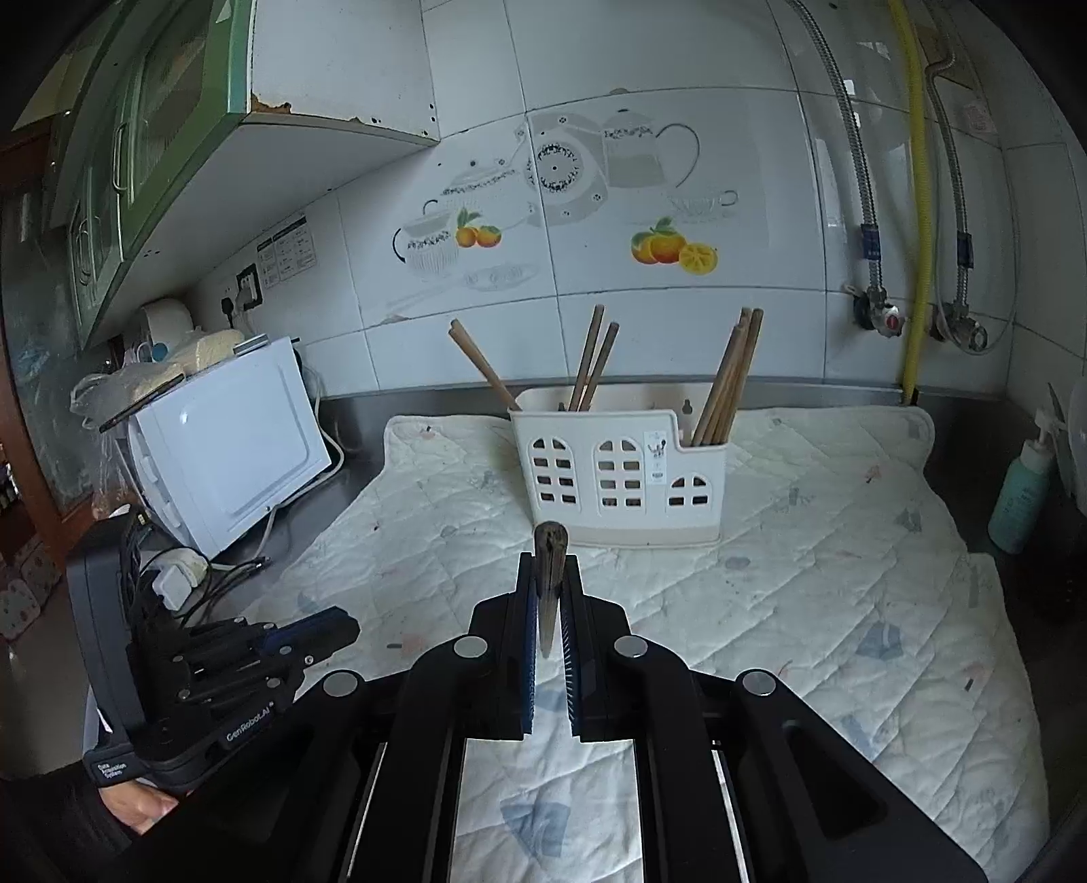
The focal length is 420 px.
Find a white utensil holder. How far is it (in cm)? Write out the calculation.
Location: (598, 470)
Edges: (522, 467), (725, 464)
Size in pixels = sqrt((725 - 522)^2 + (467 - 464)^2) = 203 px
Real size ≈ 18.6 cm
Depth = focal length * real size / size in pixels = 420 * 18.6 / 203 = 38.5 cm
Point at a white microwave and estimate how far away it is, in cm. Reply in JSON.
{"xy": [217, 452], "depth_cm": 46.5}
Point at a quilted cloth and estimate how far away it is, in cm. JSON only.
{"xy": [840, 581], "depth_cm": 29.1}
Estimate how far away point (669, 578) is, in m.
0.35
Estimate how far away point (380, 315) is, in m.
0.59
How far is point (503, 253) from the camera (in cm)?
48.5
